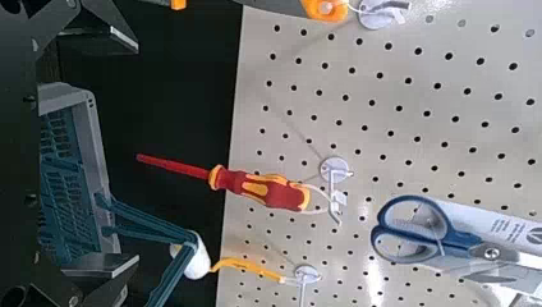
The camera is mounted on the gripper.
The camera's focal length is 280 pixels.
Operator: Pixel x=129, y=24 is how far from the camera, in mm? A rough figure will do. Spell it out.
Robot: three hundred thirty-nine millimetres
Operator: Which is farther away in this picture, pixel x=154, y=212 or pixel x=302, y=192?
Robot: pixel x=154, y=212
Operator: What's the camera's distance to pixel x=331, y=74, in mm? A rough figure will do. Spell it out.
Robot: two hundred ninety-eight millimetres
Operator: From where this photo was taken, how far away is pixel x=526, y=216, in mm? A rough figure will do. Spell it out.
Robot: three hundred ten millimetres
Operator: Tell me how far into the scene pixel x=166, y=82 sits, measured from the camera. Report lengths in mm. A rough figure will do. Spell it out.
Robot: three hundred fifty-five millimetres
